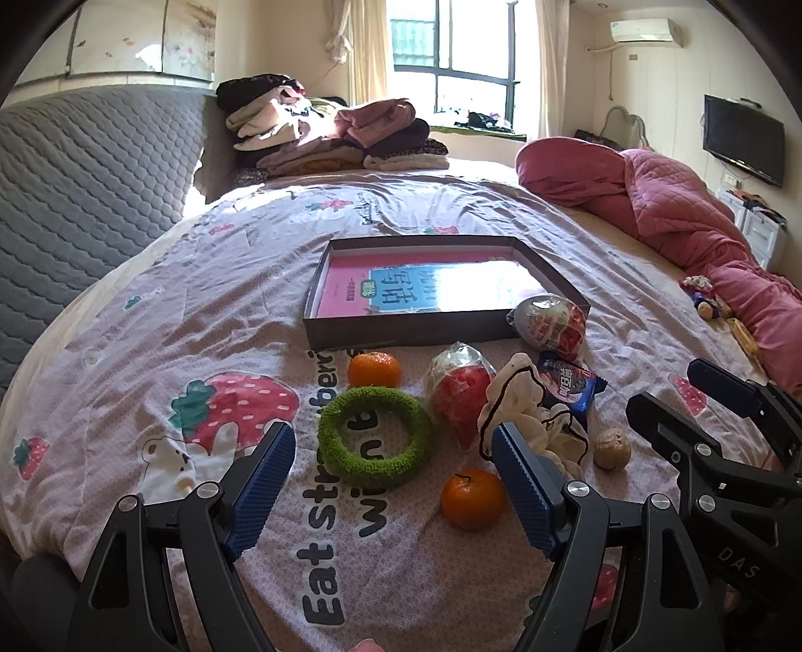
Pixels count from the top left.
Q1. Does the width of the green fuzzy scrunchie exceed 0.049 metres?
A1. Yes

Q2. Checking: how far is the blue biscuit packet from my camera right now?
A2. 0.216 metres

Q3. I need to know which of the walnut-like ball at (611,449) and the strawberry-print cover at (346,564) is farther from the camera.
A3. The walnut-like ball

Q4. How far off is the green fuzzy scrunchie from whoever took this picture?
A4. 0.176 metres

Q5. Work out how far the blue biscuit packet at (572,385) is from the green fuzzy scrunchie at (371,474).
A5. 0.166 metres

